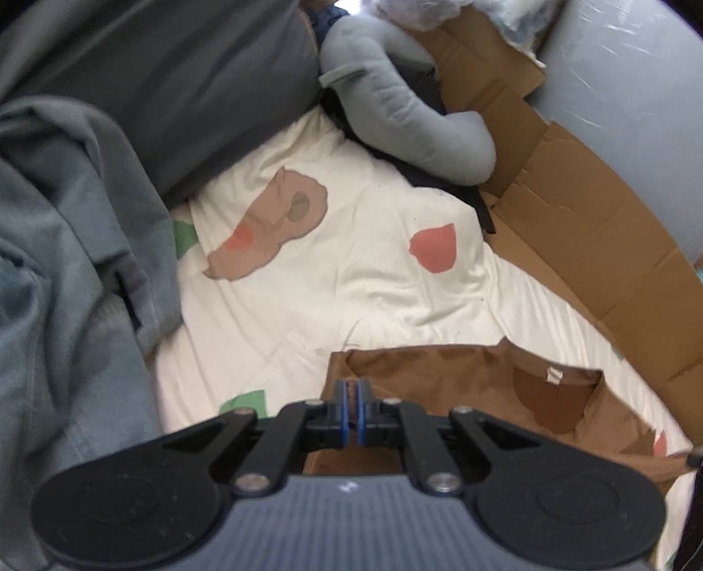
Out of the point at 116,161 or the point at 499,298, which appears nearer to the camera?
the point at 116,161

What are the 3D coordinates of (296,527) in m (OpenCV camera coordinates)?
(-0.009, 0.038, 0.047)

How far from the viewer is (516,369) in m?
0.324

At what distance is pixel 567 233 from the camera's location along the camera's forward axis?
451 millimetres

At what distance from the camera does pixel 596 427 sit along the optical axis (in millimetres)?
307

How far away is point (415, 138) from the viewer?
1.052 feet

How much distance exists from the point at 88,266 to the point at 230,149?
0.192 metres

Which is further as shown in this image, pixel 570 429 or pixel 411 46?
pixel 411 46

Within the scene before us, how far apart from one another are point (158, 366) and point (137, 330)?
0.036m

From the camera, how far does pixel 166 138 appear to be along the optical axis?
0.239 m

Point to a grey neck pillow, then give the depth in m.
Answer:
(396, 110), 0.302 m

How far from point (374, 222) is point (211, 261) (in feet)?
0.553

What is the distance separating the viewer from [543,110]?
37.4 cm

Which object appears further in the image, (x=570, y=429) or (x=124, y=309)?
(x=570, y=429)

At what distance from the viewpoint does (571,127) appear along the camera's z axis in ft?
1.174

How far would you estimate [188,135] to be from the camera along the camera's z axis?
252mm

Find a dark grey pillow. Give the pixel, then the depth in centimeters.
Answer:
(176, 75), 20.4 centimeters

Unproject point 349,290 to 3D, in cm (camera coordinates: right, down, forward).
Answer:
(0.3, -1.8, 31.4)

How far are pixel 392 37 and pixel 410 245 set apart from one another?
32.2 cm
